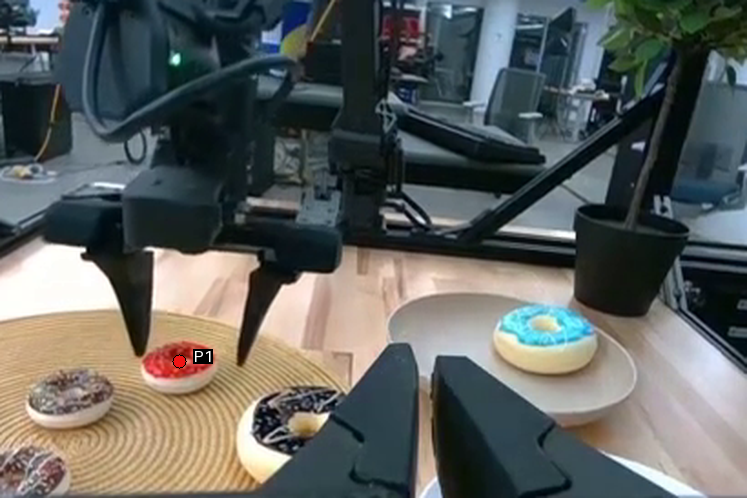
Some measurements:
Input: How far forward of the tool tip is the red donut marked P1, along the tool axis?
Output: 29.0 cm
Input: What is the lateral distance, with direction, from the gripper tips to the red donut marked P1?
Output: left by 15.7 cm
